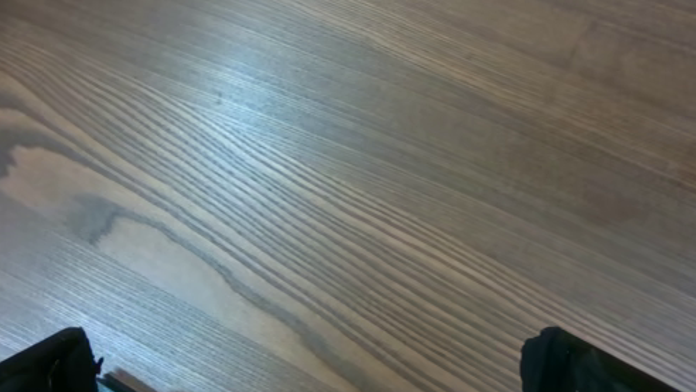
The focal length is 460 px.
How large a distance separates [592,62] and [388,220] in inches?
8.62

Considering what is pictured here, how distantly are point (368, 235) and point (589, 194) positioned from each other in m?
0.180

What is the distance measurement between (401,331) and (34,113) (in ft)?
1.297

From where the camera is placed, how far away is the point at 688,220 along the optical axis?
1.224 feet

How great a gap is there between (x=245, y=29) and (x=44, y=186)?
0.781 ft

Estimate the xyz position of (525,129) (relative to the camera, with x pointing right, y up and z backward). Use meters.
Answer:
(0.147, 0.056, -0.393)

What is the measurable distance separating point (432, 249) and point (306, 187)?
11.7 cm

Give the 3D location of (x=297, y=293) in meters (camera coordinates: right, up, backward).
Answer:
(-0.042, -0.081, -0.379)

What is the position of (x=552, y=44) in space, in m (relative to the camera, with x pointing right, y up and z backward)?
(0.175, 0.131, -0.404)

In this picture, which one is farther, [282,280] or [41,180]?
[41,180]

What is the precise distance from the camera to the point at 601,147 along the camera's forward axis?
387 mm

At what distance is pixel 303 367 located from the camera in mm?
369

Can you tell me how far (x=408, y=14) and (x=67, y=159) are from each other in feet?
1.122

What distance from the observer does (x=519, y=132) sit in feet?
1.287

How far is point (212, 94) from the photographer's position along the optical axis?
0.413 meters

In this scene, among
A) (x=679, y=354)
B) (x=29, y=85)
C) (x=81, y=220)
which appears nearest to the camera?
(x=679, y=354)

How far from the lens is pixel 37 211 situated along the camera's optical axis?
15.88 inches

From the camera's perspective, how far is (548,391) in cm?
9.6

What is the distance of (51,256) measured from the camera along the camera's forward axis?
1.297ft

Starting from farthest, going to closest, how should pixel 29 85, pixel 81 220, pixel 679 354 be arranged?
pixel 29 85, pixel 81 220, pixel 679 354

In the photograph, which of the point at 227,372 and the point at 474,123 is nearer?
the point at 227,372

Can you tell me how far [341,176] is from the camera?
0.394 m

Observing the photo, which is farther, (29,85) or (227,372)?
(29,85)
